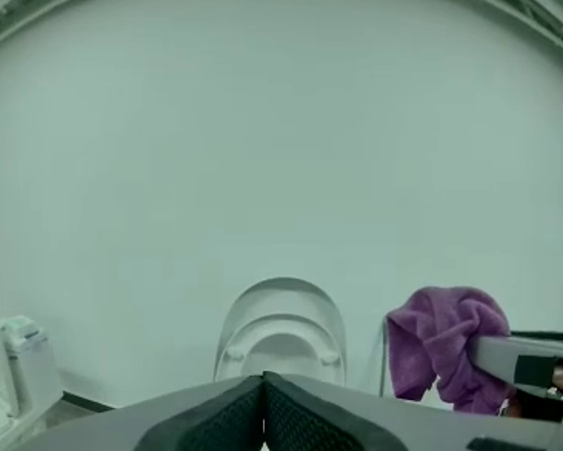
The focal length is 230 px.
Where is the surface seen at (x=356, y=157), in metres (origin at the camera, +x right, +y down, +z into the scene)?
(0.307, -0.281, 0.949)

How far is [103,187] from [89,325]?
702mm

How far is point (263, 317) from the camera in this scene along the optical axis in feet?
1.899

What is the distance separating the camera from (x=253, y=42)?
3.074ft

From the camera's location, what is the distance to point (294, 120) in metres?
0.940

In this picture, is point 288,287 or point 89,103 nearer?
point 288,287

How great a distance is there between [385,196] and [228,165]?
65.3 cm

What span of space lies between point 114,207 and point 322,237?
3.007ft

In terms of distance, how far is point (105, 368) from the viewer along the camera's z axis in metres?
0.876

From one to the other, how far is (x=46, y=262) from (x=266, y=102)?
135.4 cm

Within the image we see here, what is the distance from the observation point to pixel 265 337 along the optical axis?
0.561 metres

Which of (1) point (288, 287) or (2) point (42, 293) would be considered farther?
(2) point (42, 293)

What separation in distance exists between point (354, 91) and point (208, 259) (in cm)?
94.9

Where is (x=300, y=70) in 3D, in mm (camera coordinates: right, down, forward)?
(93, -677, 945)

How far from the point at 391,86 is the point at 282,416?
1239mm

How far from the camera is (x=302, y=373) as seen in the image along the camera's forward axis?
610 millimetres

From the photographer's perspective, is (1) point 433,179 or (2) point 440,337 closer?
(2) point 440,337

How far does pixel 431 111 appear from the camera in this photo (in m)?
0.969

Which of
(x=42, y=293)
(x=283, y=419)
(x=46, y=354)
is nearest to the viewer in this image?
(x=283, y=419)

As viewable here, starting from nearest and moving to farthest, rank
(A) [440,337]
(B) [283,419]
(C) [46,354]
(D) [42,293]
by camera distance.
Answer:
1. (B) [283,419]
2. (A) [440,337]
3. (C) [46,354]
4. (D) [42,293]

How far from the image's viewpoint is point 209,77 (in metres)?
0.926

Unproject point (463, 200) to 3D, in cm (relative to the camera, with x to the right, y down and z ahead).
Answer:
(84.9, -13.6, 96.8)

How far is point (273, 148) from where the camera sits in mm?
934
